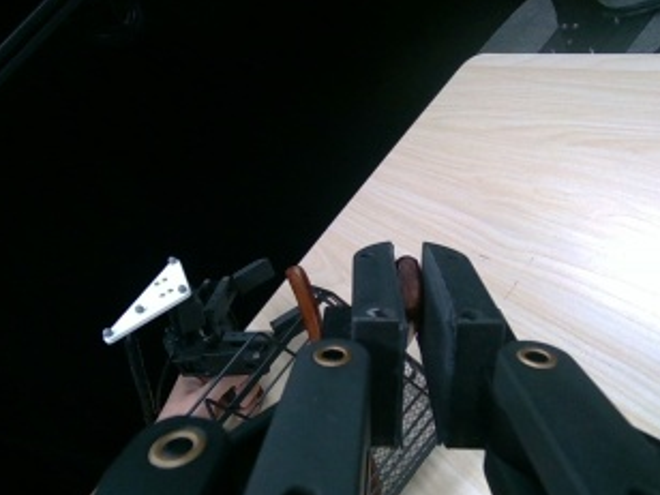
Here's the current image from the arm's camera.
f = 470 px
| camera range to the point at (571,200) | 39.5 centimetres |
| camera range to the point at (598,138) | 41.4 centimetres |
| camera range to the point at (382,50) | 126.8 centimetres |
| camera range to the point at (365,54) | 124.3 centimetres |
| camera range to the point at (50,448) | 116.9 centimetres |
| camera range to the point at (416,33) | 131.1 centimetres |
